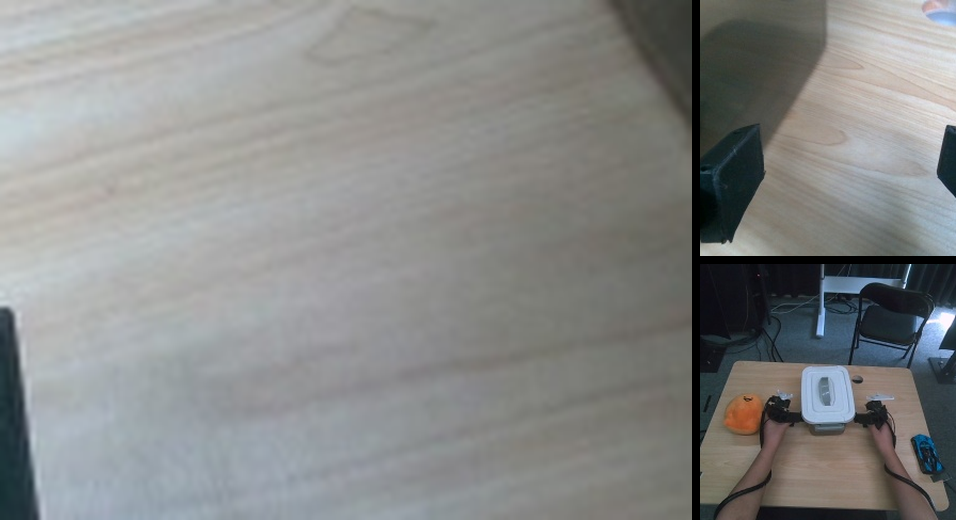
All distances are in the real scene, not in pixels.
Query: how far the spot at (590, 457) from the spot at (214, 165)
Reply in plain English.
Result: Approximately 7.1 cm.
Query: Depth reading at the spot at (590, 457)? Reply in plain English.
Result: Maybe 13.8 cm.
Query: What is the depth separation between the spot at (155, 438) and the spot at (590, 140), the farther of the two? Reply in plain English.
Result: The spot at (590, 140) sits 2.5 cm further back.
